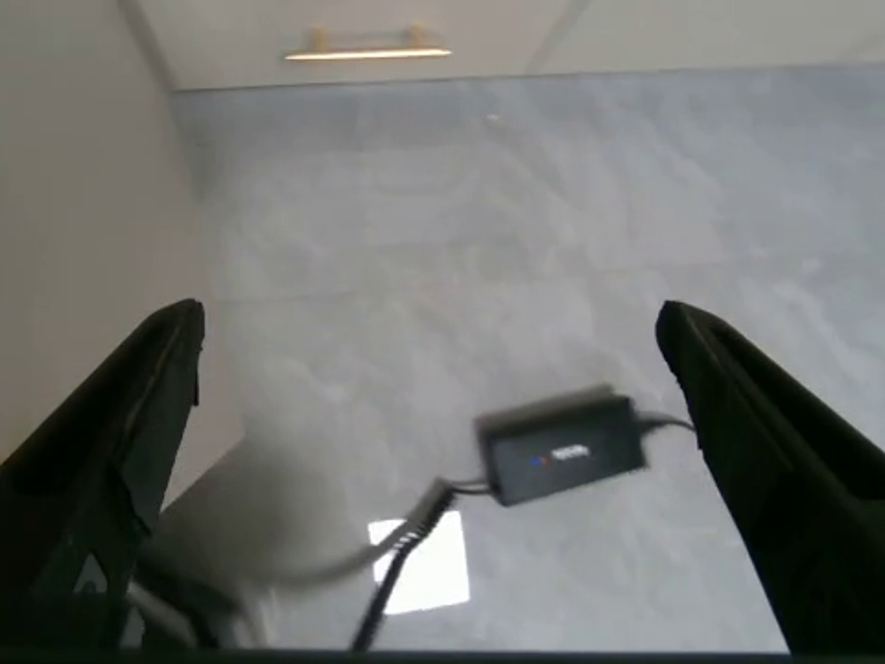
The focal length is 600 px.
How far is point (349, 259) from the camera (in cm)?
79.9
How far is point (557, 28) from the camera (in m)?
0.654
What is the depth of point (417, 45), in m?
0.646
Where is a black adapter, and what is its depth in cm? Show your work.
Pixel: (559, 445)
Edge pixels: (485, 465), (638, 422)
Apparent size = √((638 - 485)² + (465 - 422)²) = 159 px
True size ≈ 20.0 cm
Distance = focal length × true size / apparent size = 600 × 20.0 / 159 = 75.5 cm
